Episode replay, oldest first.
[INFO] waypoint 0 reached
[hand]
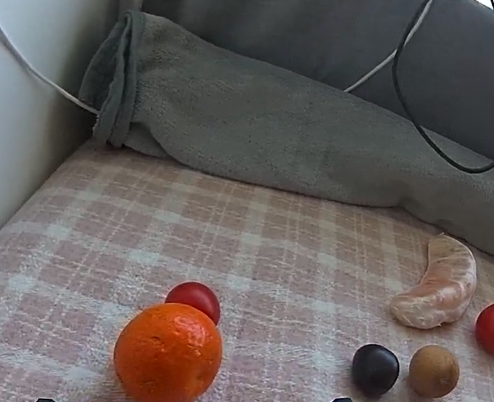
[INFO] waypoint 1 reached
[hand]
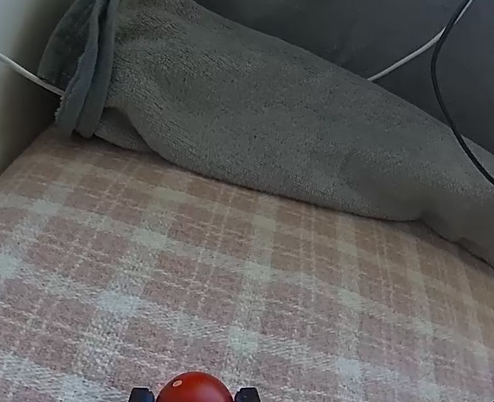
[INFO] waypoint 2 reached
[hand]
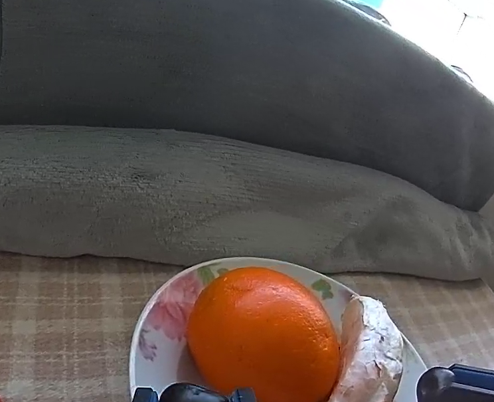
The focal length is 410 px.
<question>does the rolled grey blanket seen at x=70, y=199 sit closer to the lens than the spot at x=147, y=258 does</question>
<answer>Yep.</answer>
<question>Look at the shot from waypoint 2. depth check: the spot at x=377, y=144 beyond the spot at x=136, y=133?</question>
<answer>Yep.</answer>
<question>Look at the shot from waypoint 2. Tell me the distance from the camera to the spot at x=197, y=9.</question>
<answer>9.2 inches.</answer>
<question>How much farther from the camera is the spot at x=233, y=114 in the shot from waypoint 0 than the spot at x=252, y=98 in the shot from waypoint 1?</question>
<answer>2.4 inches.</answer>
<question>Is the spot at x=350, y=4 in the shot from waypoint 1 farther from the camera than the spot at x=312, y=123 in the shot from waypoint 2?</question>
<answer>Nope.</answer>
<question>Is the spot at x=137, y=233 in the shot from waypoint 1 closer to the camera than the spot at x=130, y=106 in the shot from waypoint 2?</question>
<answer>Yep.</answer>
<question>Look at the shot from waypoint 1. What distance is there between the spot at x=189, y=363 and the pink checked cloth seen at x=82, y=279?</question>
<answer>2.1 inches.</answer>
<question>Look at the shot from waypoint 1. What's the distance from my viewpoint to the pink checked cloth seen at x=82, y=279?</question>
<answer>5.8 inches.</answer>
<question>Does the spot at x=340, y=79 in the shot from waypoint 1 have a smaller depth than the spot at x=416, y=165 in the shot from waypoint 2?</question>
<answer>Yep.</answer>
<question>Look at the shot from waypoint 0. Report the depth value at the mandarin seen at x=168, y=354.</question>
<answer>4.9 inches.</answer>
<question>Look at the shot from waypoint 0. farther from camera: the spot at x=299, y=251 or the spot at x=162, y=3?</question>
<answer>The spot at x=162, y=3.</answer>
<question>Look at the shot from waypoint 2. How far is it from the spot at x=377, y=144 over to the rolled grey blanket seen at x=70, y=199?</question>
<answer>10.0 inches.</answer>
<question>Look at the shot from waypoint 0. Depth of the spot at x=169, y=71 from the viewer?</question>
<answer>11.0 inches.</answer>
